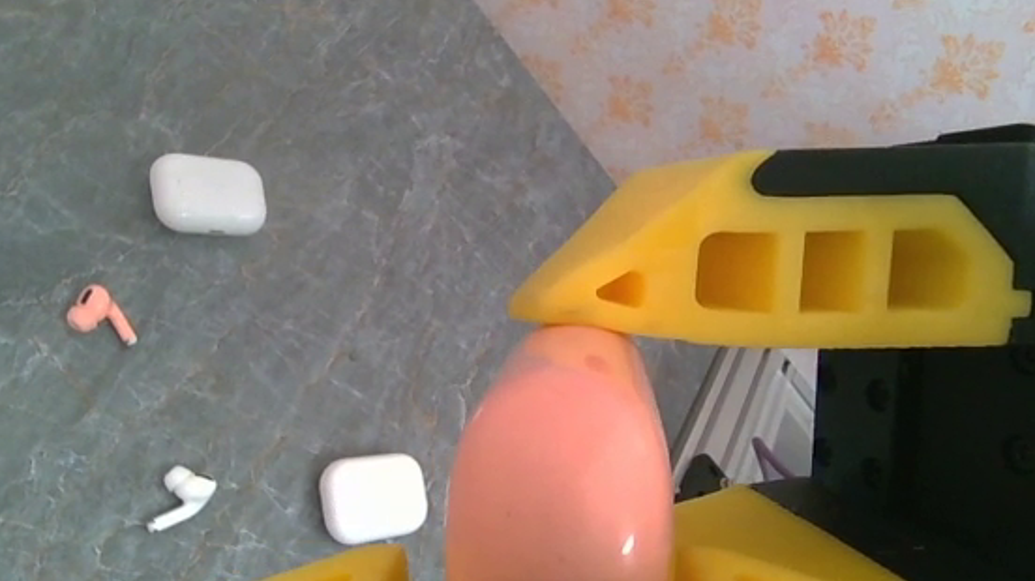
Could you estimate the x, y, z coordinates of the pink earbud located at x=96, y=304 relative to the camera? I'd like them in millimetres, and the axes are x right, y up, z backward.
(-204, 0, -344)

